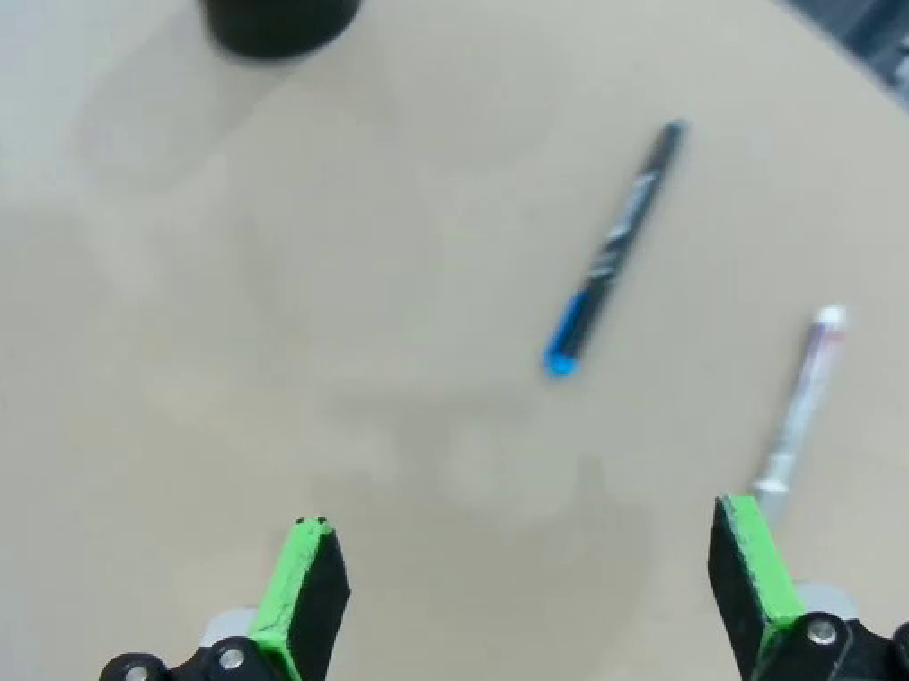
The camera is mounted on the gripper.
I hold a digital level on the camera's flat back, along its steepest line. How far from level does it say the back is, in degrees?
about 9 degrees
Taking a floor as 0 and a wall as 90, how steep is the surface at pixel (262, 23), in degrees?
about 87 degrees
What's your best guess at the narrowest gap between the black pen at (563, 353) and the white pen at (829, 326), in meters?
about 0.10 m
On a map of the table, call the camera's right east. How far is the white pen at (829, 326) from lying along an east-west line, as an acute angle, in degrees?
about 65 degrees
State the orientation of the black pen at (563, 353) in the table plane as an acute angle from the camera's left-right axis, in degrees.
about 63 degrees
